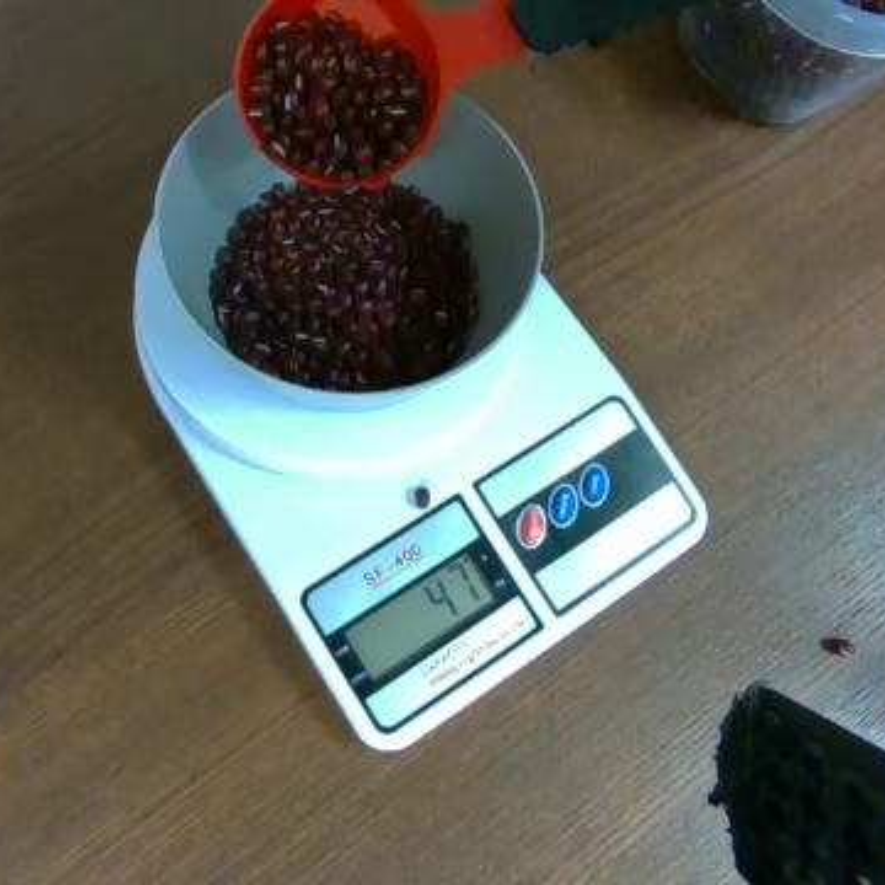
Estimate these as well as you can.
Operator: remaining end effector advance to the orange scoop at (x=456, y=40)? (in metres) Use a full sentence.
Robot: The orange scoop at (x=456, y=40) lies ahead of the gripper tips, along the gripper axis, by 0.167 m.
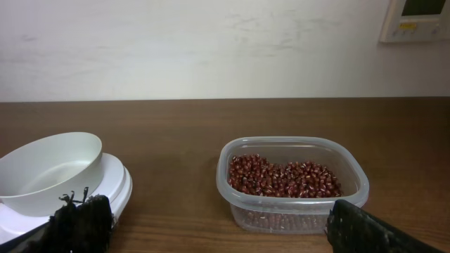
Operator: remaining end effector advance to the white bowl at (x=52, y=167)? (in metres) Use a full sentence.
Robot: The white bowl at (x=52, y=167) lies ahead of the gripper tips, along the gripper axis, by 0.191 m.
